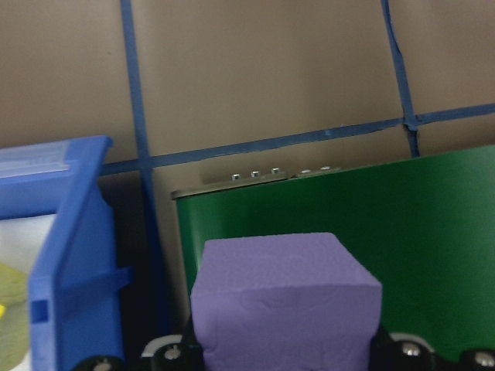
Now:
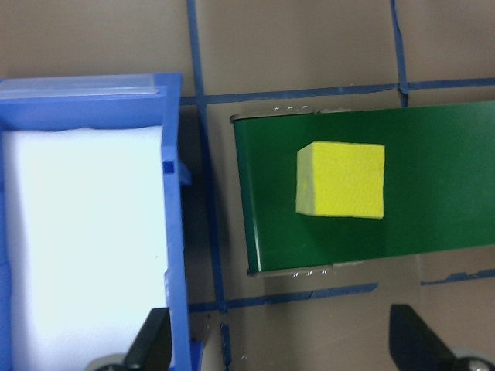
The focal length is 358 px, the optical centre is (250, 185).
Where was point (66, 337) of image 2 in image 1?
out of view
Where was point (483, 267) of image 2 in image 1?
out of view
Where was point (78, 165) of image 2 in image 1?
out of view
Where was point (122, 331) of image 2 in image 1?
out of view
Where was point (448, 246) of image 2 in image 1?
out of view
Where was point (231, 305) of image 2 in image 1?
out of view
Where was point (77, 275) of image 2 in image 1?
out of view
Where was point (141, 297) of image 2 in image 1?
out of view
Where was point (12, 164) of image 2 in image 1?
out of view
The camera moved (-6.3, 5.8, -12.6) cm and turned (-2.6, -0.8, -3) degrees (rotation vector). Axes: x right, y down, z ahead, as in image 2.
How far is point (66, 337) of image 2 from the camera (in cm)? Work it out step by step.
Same point in image 1: out of view, so can't triangulate
Estimated depth ≈ 37.1 cm
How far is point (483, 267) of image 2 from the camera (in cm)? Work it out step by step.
Same point in image 1: out of view, so can't triangulate
Estimated depth ≈ 41.8 cm
